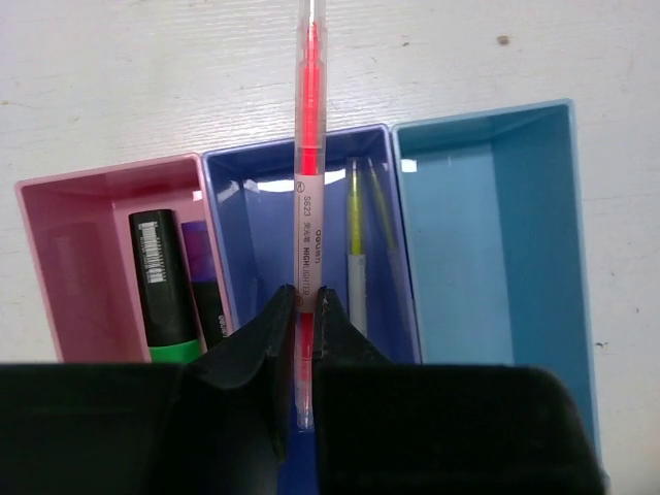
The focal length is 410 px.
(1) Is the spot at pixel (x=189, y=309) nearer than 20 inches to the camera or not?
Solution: Yes.
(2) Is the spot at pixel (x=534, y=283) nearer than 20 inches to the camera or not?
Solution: Yes.
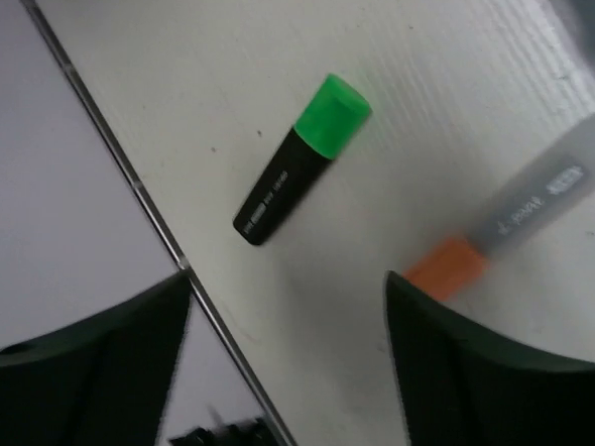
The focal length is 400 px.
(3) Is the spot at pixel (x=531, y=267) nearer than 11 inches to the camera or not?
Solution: Yes.
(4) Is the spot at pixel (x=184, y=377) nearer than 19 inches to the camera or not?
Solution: Yes.
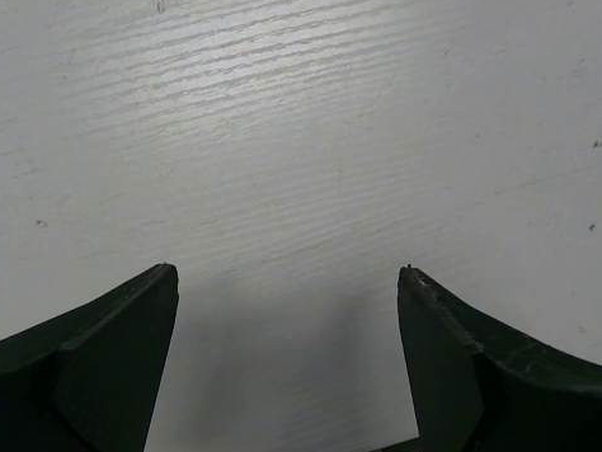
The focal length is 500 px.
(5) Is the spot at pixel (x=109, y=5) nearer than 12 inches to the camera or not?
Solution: Yes.
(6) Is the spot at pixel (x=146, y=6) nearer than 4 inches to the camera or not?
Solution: No.
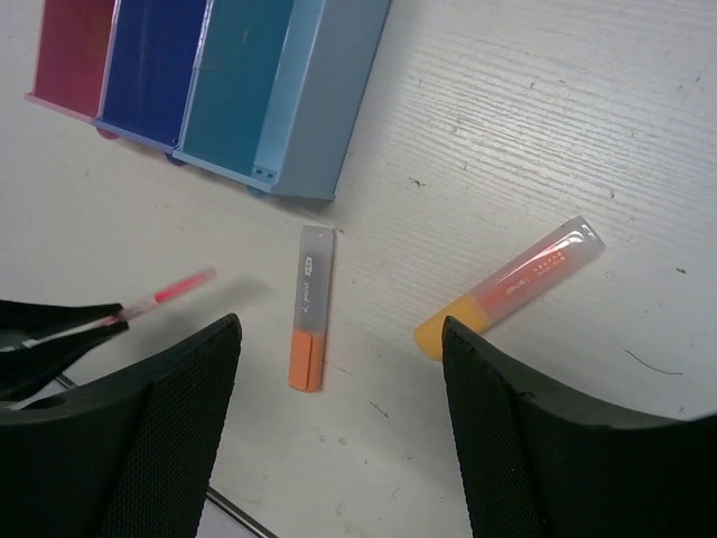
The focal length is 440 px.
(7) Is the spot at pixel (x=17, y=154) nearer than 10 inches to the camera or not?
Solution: No.
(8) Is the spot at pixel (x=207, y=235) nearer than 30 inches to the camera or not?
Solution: Yes.
